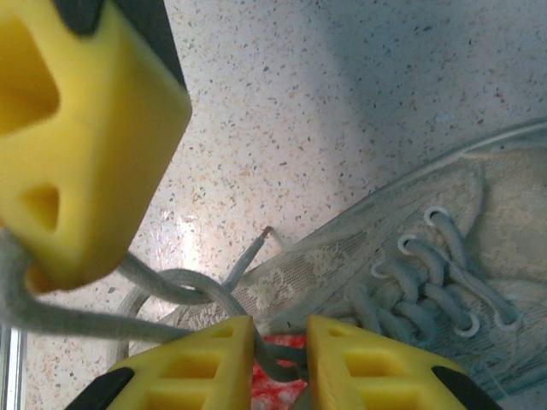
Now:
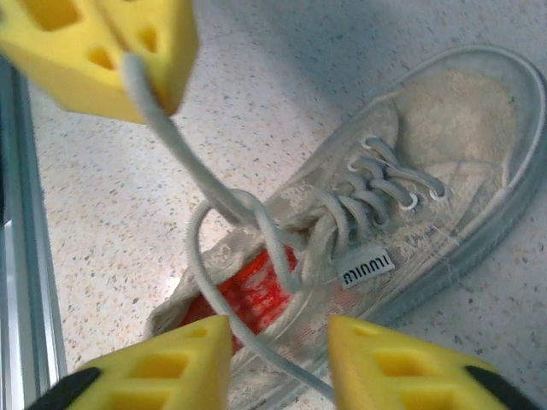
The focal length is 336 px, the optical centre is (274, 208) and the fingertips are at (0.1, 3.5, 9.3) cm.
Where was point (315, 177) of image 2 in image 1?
[354, 243]
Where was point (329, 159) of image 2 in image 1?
[377, 224]
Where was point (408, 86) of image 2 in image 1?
[509, 152]
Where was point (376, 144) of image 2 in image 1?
[443, 225]
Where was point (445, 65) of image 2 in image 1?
out of view
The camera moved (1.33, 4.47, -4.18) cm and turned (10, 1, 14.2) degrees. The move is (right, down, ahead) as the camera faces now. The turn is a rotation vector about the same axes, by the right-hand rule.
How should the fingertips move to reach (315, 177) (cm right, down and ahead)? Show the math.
Match in image 1: (354, 243)
Lens distortion: small
Corrected for the turn = (354, 243) rotated by (-10, -1, -14.2) degrees = (364, 282)
Parallax in y = 282 - 177 = 105 px
Pixels from centre = 282 - 208 = 74 px
Depth = (focal length * move down - pixels from centre * move ahead) / parallax = (336 * 4.47 - 74 * (-4.18)) / 105 = (1501.92 - (-309.32)) / 105 = 1811.24 / 105 = 17.2 cm
Right of the camera = (x - centre x) * depth / focal length = (315 - 274) * 17.2 / 336 = 2.1 cm
Down from the camera = (y - centre y) * depth / focal length = (177 - 208) * 17.2 / 336 = -1.6 cm
From the fingertips = (right, down, depth) - fingertips = (2.1, -1.6, 17.2) - (0.1, 3.5, 9.3) = (2.0, -5.1, 7.9) cm
Between the fingers? no
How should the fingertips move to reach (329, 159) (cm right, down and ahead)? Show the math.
Match in image 1: (377, 224)
Lens distortion: small
Corrected for the turn = (377, 224) rotated by (-10, -1, -14.2) degrees = (380, 257)
Parallax in y = 257 - 159 = 98 px
Pixels from centre = 257 - 208 = 49 px
Depth = (focal length * move down - pixels from centre * move ahead) / parallax = (336 * 4.47 - 49 * (-4.18)) / 98 = (1501.92 - (-204.82)) / 98 = 1706.74 / 98 = 17.4 cm
Right of the camera = (x - centre x) * depth / focal length = (329 - 274) * 17.4 / 336 = 2.8 cm
Down from the camera = (y - centre y) * depth / focal length = (159 - 208) * 17.4 / 336 = -2.5 cm
From the fingertips = (right, down, depth) - fingertips = (2.8, -2.5, 17.4) - (0.1, 3.5, 9.3) = (2.7, -6.0, 8.1) cm
Between the fingers? no
